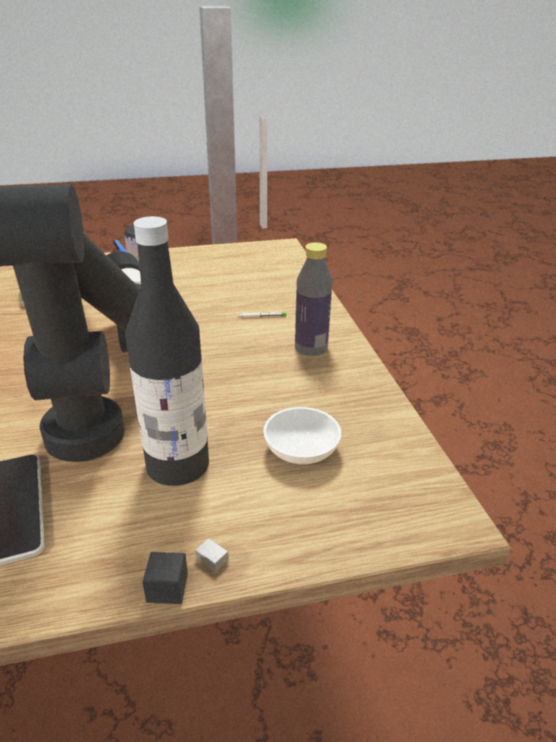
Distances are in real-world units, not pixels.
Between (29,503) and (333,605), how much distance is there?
116.4 cm

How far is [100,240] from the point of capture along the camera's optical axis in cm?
379.8

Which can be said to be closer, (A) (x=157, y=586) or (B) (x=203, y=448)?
(A) (x=157, y=586)

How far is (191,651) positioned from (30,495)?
1.019 meters

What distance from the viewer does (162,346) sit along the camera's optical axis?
0.573 metres

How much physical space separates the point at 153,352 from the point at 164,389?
4.5 centimetres

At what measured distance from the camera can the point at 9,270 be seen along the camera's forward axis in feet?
3.827

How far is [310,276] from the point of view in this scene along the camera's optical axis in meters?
0.847

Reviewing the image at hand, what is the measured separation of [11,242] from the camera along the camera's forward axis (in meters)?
0.543

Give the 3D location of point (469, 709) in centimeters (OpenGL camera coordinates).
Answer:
(45.2, -79.9, -137.7)

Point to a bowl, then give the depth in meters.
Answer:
(302, 435), 0.749 meters

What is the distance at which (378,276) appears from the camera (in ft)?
11.116

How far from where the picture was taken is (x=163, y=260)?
55.1 centimetres

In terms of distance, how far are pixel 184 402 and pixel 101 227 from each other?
369.6 centimetres

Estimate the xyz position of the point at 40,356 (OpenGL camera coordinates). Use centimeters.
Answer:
(-26.3, 1.6, -64.6)

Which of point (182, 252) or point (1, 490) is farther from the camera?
point (182, 252)

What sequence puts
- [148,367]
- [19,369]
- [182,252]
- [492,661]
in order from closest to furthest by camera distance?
1. [148,367]
2. [19,369]
3. [182,252]
4. [492,661]

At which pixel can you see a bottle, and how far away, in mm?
(166, 366), 585 mm

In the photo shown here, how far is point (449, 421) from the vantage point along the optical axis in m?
2.279
